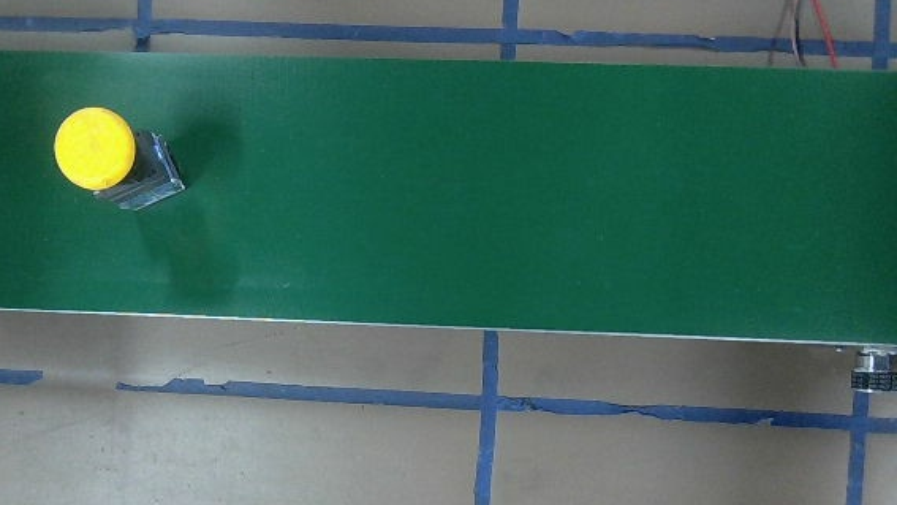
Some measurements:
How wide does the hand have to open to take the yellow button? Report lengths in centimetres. ~3.8 centimetres
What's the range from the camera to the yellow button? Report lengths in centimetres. ~35.3 centimetres
